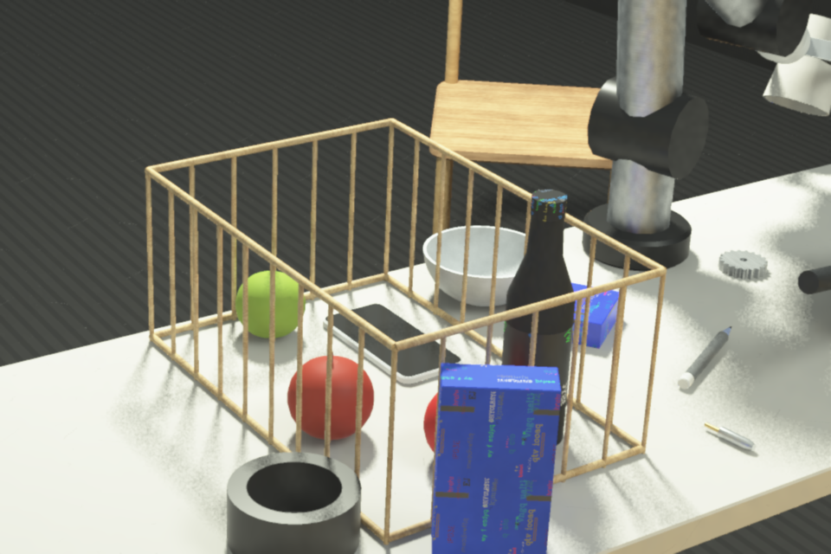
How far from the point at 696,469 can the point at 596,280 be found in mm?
384

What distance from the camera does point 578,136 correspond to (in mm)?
3598

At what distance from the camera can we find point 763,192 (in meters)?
2.128

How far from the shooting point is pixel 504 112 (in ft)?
12.172

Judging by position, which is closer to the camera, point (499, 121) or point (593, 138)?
point (593, 138)

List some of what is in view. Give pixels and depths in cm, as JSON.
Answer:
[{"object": "bowl", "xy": [476, 262], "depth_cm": 187.3}, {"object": "marker", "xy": [704, 359], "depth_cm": 170.3}]

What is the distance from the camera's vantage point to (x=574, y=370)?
1464 millimetres

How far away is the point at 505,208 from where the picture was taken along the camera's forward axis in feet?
14.507

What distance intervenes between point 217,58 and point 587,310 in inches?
155.08

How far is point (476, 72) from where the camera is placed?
5372 mm

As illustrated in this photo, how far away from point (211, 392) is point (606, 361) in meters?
0.386

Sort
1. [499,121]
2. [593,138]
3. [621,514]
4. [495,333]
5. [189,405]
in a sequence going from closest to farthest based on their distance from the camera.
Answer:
[621,514] → [189,405] → [495,333] → [593,138] → [499,121]

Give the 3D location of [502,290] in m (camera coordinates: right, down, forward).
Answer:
(0.087, 0.013, 1.771)

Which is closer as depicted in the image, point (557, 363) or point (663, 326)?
point (557, 363)

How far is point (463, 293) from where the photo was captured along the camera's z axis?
68.49 inches

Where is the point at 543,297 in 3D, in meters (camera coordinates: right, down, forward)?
(0.108, 0.017, 1.496)

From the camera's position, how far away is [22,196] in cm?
435.3

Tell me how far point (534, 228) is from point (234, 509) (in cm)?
34.7
